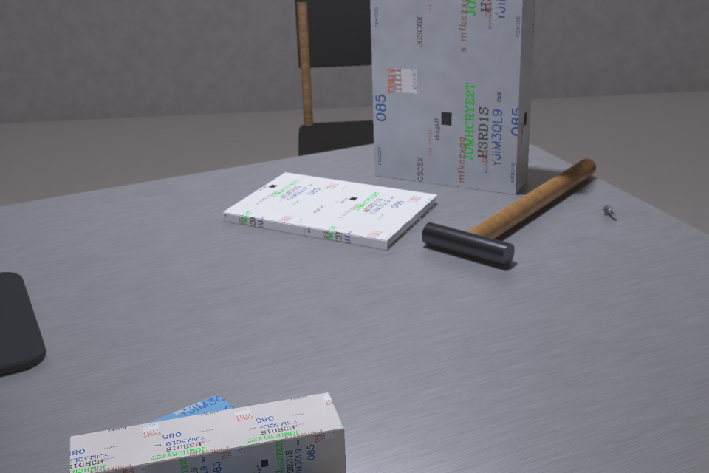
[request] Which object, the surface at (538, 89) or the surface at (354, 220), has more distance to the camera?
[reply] The surface at (538, 89)
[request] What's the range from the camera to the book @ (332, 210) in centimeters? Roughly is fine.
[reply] About 122 cm
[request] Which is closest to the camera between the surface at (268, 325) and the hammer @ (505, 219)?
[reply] The surface at (268, 325)
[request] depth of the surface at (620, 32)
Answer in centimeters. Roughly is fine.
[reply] About 455 cm
